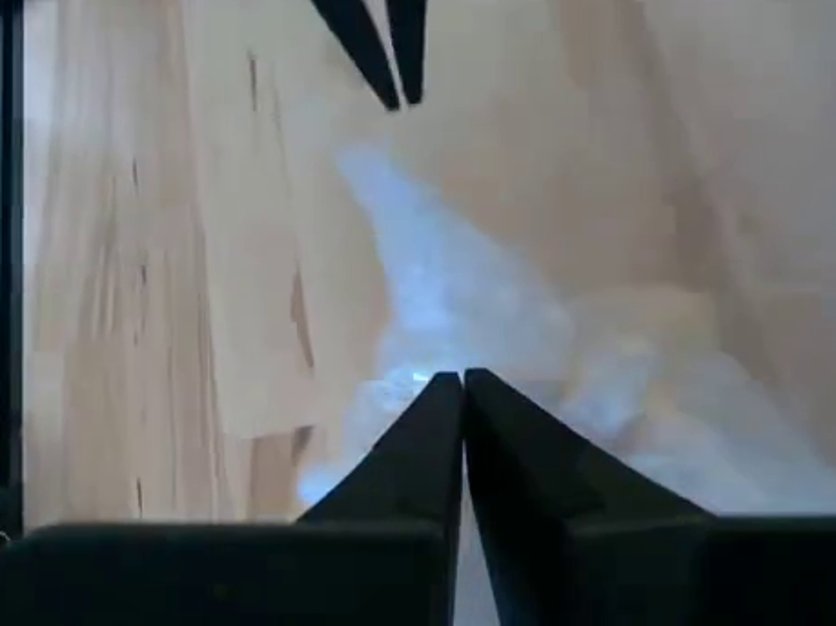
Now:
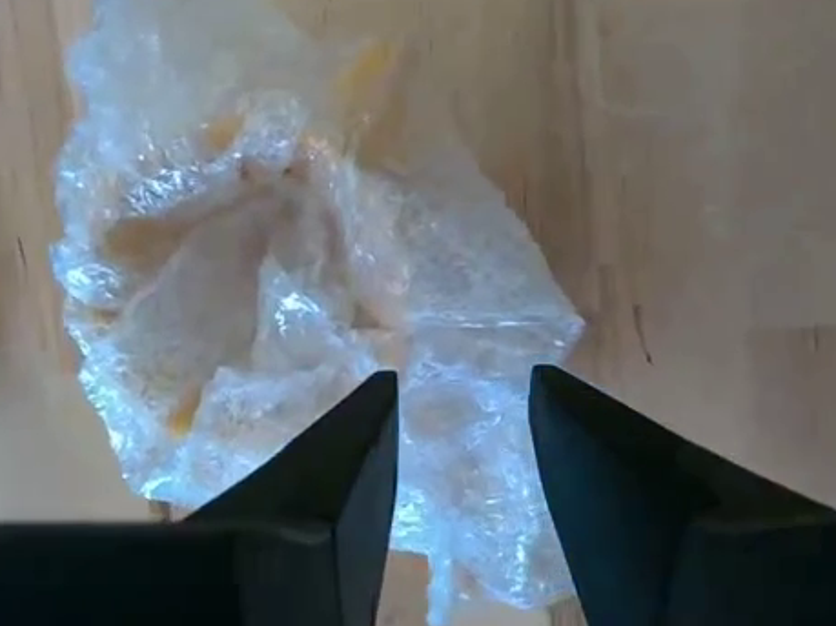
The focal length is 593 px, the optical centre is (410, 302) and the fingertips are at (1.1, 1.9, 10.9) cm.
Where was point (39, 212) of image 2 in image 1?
[164, 449]
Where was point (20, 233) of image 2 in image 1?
[140, 474]
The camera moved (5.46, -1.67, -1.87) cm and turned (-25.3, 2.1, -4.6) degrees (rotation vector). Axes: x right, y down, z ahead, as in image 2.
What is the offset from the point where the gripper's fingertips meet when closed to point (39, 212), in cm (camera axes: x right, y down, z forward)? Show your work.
Match in image 1: (164, 449)
Lens distortion: small
Without the rotation = (164, 449) rotated by (25.3, -2.1, 4.6) degrees = (138, 162)
Disparity in x = 138 - 39 = 99 px
Pixels from centre = 138 - 410 = -272 px
Depth = (focal length * move right - pixels from centre * move ahead) / disparity = (593 * 5.46 - (-272) * (-1.87)) / 99 = (3237.78 - 508.64) / 99 = 2729.14 / 99 = 27.6 cm
Right of the camera: about -17.5 cm
Down from the camera: about -4.3 cm
From the fingertips = (right, down, depth) - fingertips = (-17.5, -4.3, 27.6) - (1.1, 1.9, 10.9) = (-18.6, -6.2, 16.7) cm
Between the fingers? no
